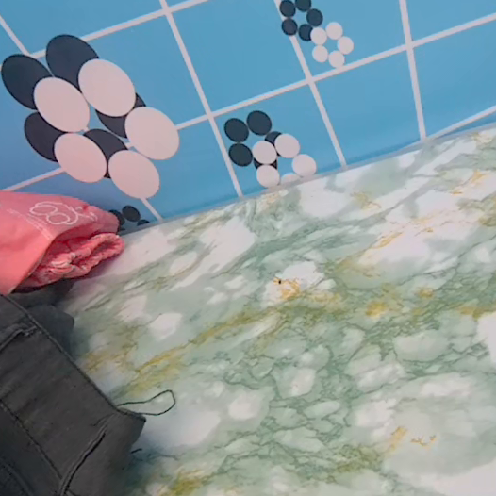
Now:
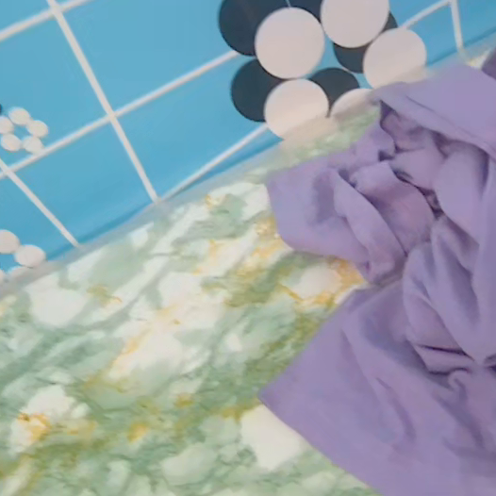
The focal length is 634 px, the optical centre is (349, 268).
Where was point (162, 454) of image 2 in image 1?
[396, 331]
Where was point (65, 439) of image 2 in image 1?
[310, 304]
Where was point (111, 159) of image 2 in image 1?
[397, 88]
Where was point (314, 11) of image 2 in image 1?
out of view
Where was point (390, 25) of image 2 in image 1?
out of view
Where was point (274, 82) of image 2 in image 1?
out of view
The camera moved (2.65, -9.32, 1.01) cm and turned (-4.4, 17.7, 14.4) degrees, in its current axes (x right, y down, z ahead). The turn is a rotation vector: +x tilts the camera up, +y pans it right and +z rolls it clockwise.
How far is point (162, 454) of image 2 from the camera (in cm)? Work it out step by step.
Match in image 1: (396, 331)
Lens distortion: small, but non-square pixels can throw off triangulation
Estimated depth ≈ 39.2 cm
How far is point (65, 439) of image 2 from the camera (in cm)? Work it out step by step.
Match in image 1: (310, 304)
Lens distortion: small, but non-square pixels can throw off triangulation
Estimated depth ≈ 42.2 cm
